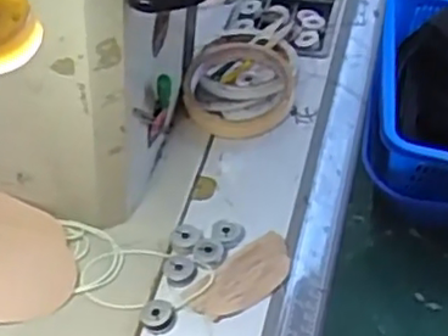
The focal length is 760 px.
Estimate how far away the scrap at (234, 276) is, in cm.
53.3
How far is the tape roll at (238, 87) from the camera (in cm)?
64.5
